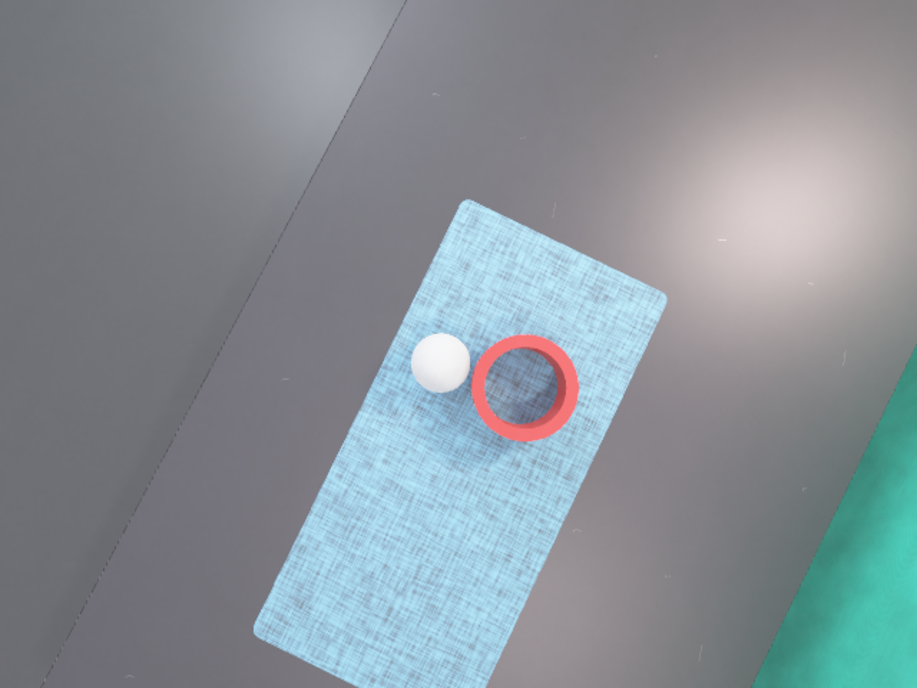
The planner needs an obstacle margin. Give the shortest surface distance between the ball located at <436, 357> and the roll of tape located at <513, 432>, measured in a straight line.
0.5 cm

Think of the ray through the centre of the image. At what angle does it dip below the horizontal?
88 deg

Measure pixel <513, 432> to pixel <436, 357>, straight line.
9.9 cm

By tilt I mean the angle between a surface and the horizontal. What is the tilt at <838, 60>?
0 deg

